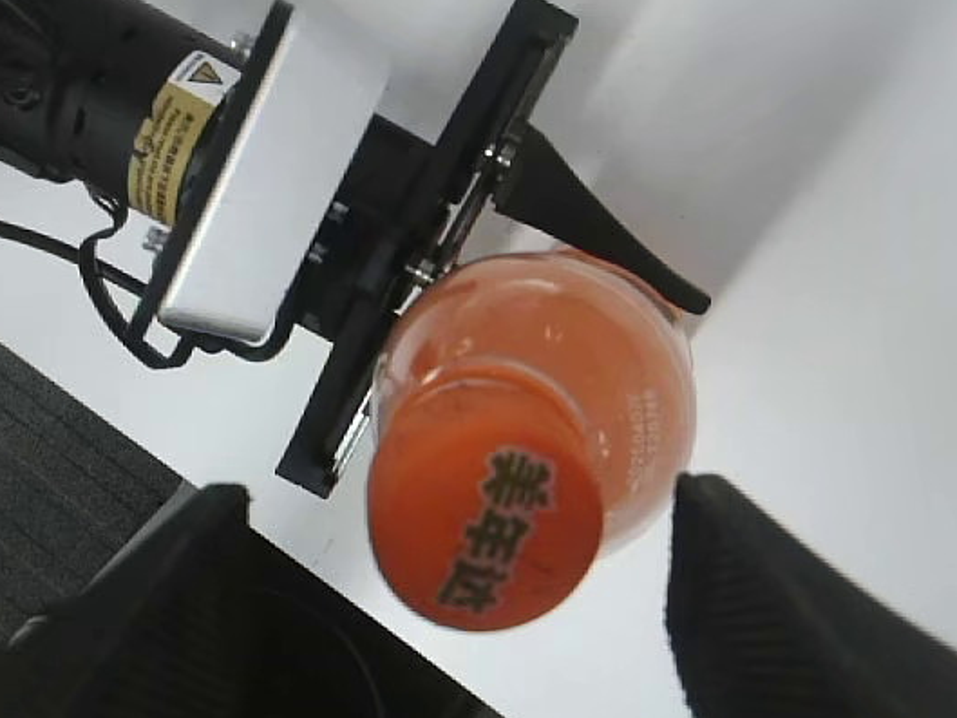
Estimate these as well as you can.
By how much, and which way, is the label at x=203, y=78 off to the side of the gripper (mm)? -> 67 millimetres left to line up with the label at x=203, y=78.
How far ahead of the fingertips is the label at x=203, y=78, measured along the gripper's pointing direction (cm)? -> Around 15.4 centimetres forward.
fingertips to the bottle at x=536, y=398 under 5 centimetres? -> Yes.
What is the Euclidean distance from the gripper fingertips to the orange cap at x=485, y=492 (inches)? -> approx 0.6 inches
